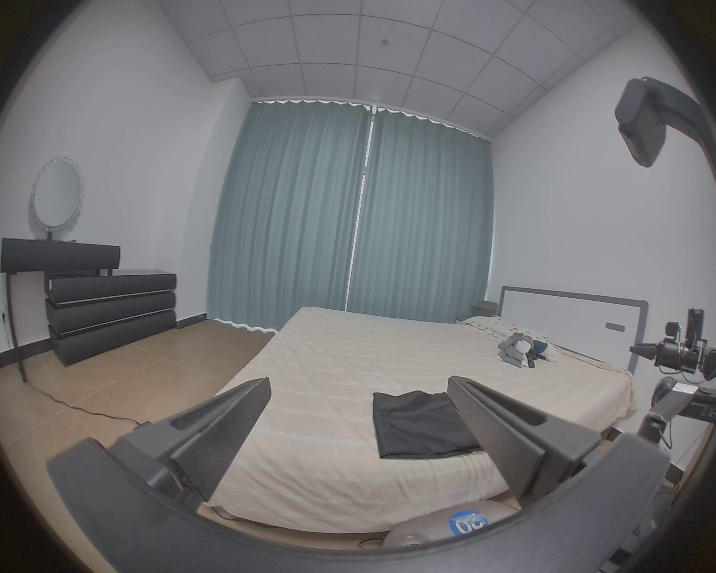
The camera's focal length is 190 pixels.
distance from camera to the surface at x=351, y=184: 1.95 m
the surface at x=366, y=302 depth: 2.06 m
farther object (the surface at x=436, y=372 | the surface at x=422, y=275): the surface at x=422, y=275
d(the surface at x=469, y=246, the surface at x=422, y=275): 0.71 m
